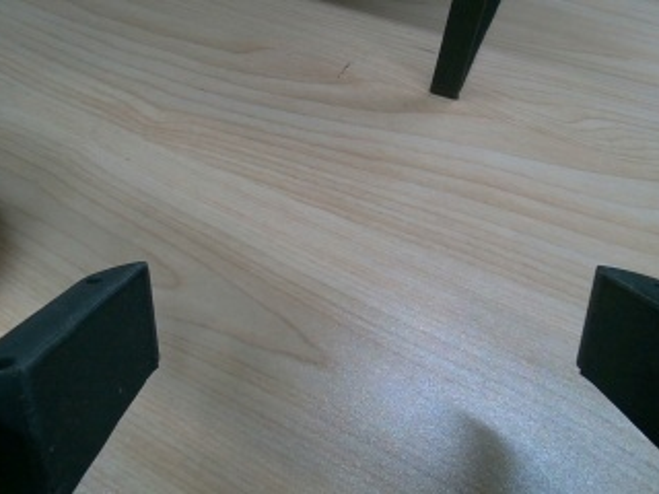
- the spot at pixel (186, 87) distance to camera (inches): 6.5
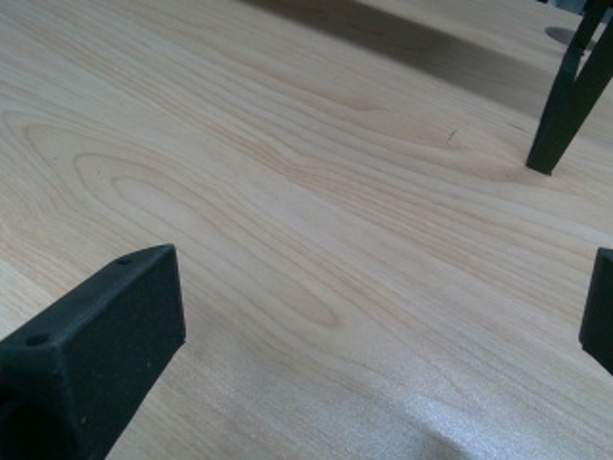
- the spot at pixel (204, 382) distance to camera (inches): 3.9
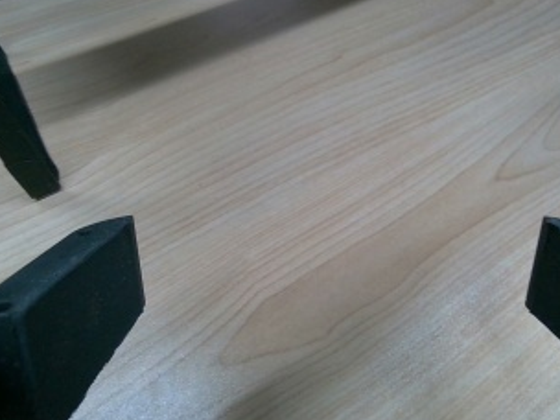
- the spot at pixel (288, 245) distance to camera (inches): 5.1
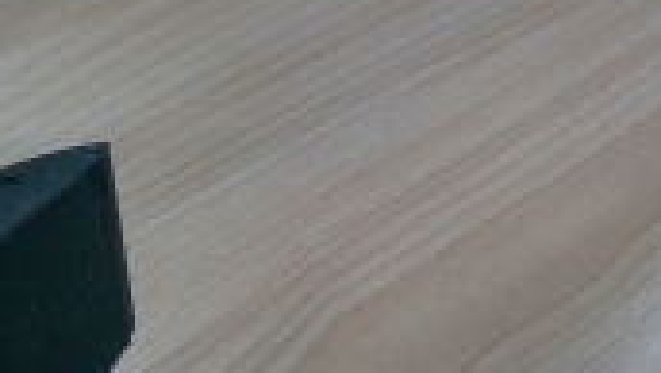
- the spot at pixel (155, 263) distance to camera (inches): 5.4
